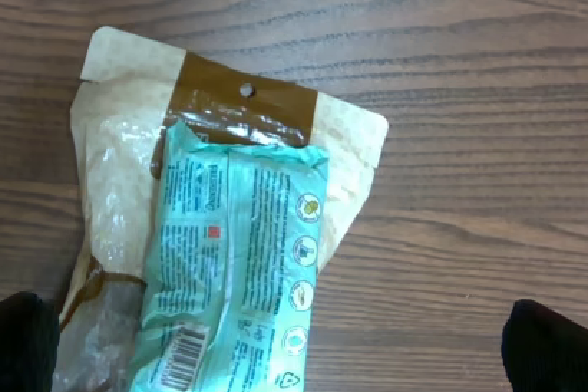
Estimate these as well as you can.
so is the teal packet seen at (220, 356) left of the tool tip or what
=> yes
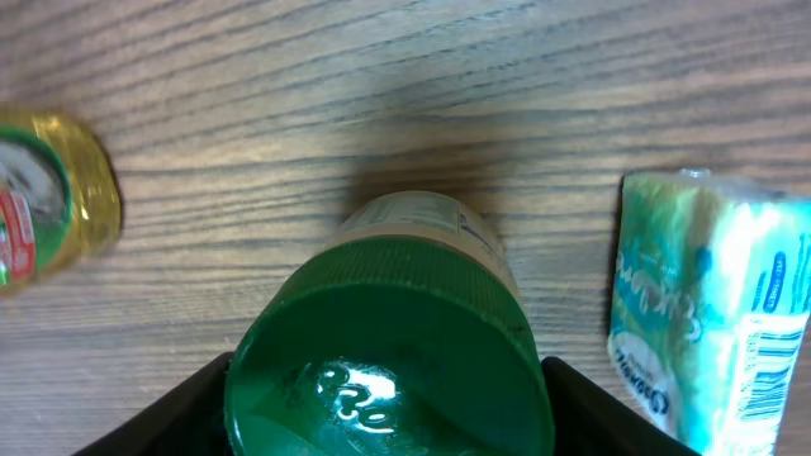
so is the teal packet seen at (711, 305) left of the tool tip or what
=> no
